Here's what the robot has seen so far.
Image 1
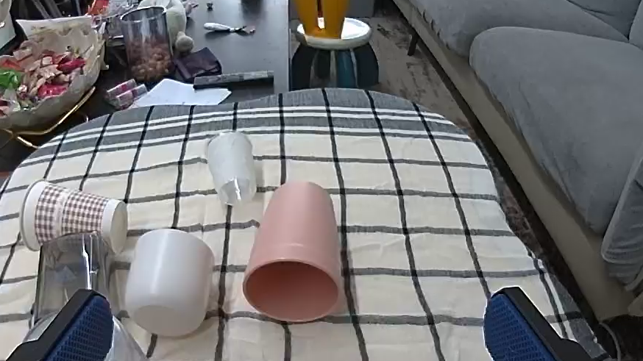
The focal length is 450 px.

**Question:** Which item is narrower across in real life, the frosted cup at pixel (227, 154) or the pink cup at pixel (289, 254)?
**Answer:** The frosted cup.

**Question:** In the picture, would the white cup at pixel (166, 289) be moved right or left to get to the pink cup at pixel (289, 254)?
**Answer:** Right.

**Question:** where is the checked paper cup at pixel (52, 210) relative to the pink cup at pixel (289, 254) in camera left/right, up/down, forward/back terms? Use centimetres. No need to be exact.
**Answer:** Left by 22cm, up by 2cm, forward by 6cm.

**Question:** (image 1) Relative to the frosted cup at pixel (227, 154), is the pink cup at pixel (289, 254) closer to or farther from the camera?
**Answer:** Closer.

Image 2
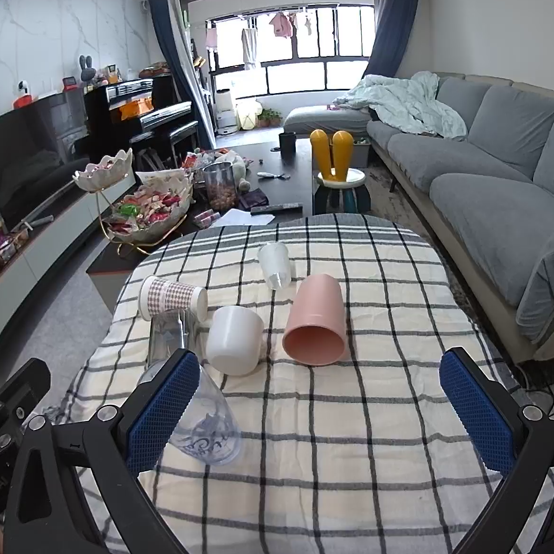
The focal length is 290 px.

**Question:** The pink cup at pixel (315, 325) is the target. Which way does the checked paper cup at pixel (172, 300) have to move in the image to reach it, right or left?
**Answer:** Right.

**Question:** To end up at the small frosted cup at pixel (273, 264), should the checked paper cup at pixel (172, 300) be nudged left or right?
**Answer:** Right.

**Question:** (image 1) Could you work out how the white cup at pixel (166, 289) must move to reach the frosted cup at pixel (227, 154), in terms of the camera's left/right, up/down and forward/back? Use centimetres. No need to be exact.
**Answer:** Right by 2cm, up by 10cm, forward by 15cm.

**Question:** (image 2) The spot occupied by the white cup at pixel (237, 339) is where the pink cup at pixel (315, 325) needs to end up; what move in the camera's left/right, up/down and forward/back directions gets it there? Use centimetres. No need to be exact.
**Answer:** Left by 9cm, down by 2cm, forward by 1cm.

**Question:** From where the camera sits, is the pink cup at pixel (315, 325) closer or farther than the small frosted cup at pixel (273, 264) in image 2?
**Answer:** Closer.

